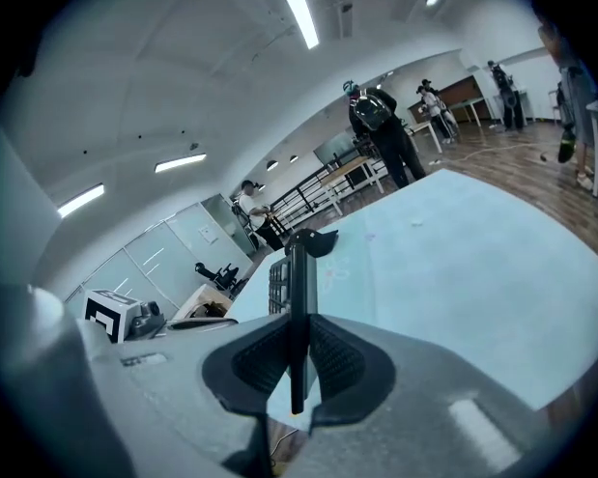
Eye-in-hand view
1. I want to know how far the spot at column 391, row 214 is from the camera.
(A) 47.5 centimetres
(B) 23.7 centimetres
(A)
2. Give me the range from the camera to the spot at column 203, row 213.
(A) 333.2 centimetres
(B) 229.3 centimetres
(A)
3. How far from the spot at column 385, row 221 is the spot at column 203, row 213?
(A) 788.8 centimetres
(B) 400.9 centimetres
(B)
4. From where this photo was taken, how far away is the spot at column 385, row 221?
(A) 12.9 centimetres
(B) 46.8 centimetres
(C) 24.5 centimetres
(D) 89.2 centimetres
(B)
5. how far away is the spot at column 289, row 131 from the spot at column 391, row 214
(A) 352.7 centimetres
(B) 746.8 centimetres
(A)
